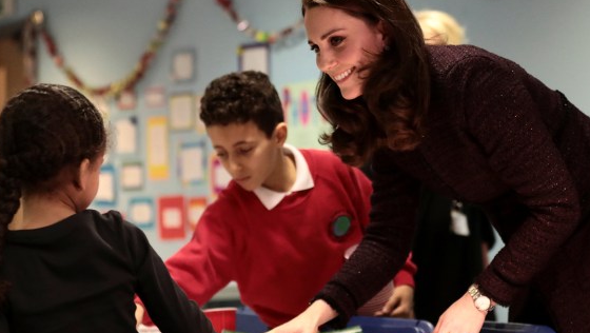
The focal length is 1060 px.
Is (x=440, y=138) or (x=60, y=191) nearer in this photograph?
(x=60, y=191)

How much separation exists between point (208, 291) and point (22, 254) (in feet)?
3.42

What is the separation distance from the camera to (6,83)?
27.3 feet

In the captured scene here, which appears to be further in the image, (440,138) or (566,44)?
(566,44)

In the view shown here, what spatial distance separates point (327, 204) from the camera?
261 cm

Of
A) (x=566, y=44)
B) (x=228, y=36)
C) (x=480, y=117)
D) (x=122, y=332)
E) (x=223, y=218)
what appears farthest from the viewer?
(x=228, y=36)

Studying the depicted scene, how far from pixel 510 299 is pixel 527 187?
20cm

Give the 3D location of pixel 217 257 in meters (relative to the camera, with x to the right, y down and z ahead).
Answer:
(-0.19, 0.22, 2.54)

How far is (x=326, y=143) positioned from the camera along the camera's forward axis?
2.21 metres

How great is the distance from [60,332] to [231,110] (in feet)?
3.98

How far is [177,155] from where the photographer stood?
263 inches

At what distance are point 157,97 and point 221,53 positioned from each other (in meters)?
0.73

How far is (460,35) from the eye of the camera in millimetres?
3110

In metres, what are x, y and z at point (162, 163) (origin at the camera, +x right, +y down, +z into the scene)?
(-0.85, -0.02, 6.82)

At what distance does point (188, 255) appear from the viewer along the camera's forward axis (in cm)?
252

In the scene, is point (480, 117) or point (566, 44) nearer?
point (480, 117)

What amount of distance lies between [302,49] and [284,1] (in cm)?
32

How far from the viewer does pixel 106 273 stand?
1.52 metres

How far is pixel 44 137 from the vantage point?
1551mm

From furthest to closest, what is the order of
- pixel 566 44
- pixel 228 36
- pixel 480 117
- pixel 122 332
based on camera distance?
pixel 228 36
pixel 566 44
pixel 480 117
pixel 122 332

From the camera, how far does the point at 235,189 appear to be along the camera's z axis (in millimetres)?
2615

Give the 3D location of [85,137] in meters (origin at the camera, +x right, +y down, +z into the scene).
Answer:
(-0.31, -0.04, 1.59)

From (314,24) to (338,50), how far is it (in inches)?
2.6
